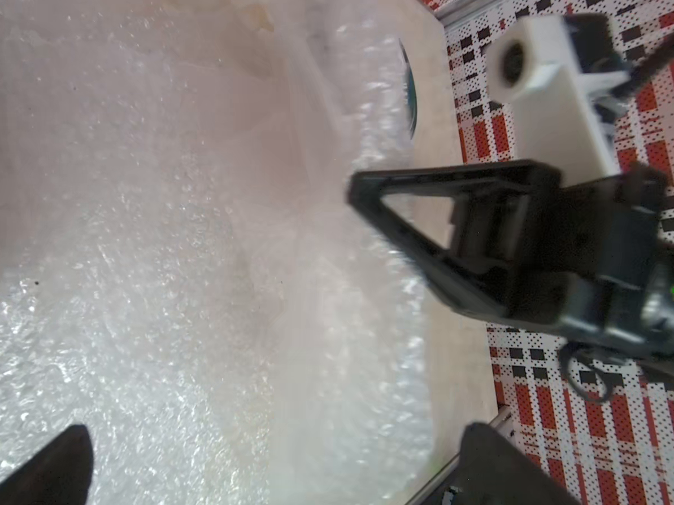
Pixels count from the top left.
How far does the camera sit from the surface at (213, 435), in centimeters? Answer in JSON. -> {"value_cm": 27.3}
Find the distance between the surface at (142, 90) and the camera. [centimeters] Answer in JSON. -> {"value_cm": 25.8}
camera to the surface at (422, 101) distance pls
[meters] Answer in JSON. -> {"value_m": 0.660}
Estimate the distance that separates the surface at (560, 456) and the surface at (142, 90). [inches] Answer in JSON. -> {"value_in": 33.1}
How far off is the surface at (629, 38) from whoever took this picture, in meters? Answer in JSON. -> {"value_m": 0.680}
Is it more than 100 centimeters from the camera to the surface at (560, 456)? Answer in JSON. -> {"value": false}
